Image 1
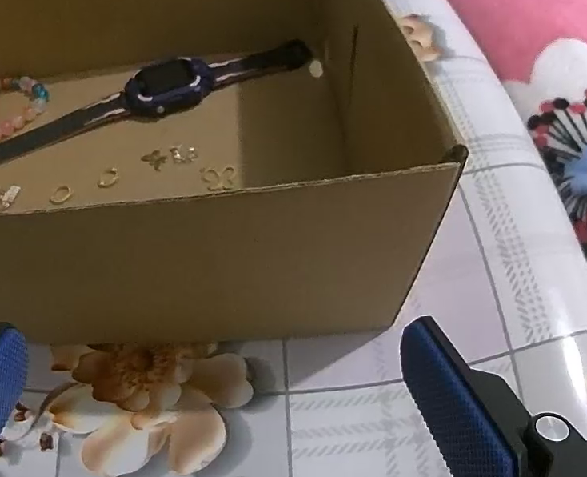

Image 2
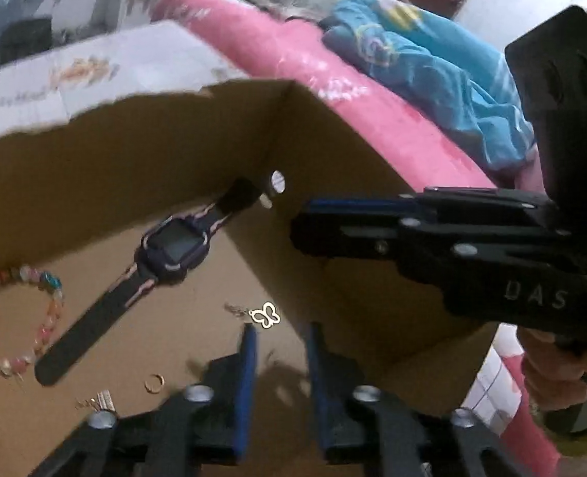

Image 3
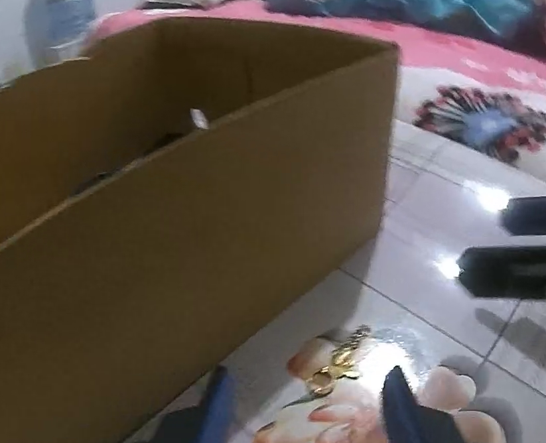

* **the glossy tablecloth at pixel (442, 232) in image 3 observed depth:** 23.1 centimetres.
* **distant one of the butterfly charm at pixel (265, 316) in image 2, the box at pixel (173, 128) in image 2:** The butterfly charm.
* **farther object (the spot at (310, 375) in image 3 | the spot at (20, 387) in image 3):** The spot at (310, 375) in image 3.
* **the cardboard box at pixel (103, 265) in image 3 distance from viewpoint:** 11.1 centimetres.
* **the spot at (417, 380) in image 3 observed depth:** 16.4 centimetres.
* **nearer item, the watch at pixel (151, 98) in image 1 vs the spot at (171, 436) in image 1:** The spot at (171, 436) in image 1.
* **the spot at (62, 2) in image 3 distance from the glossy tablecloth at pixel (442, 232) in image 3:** 192.2 centimetres.
